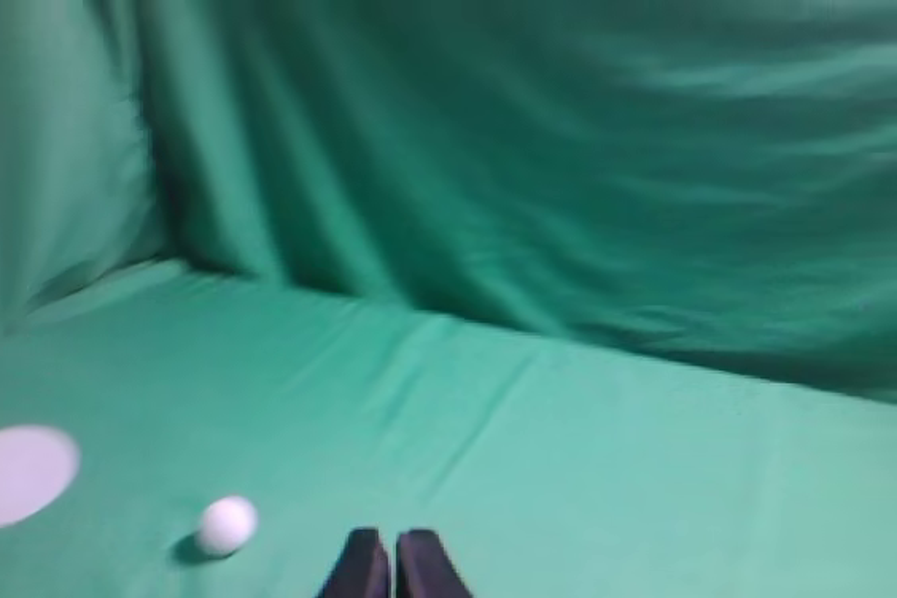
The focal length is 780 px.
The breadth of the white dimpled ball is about 2 inches.
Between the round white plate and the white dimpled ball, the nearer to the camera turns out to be the white dimpled ball.
